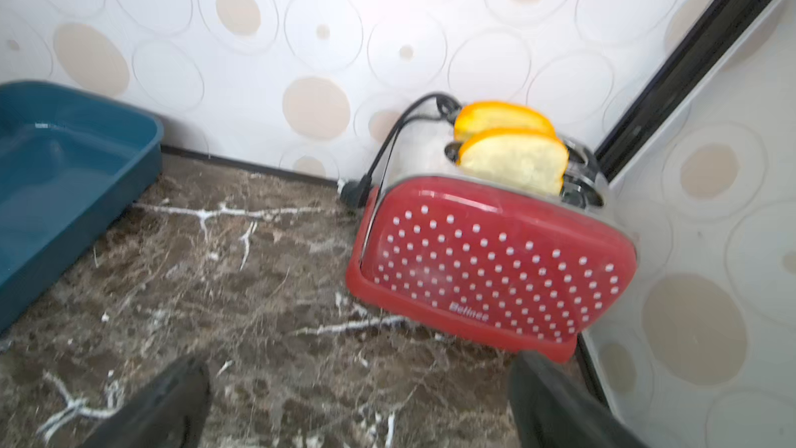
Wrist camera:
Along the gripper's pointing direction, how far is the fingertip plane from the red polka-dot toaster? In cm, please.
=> about 18.8cm
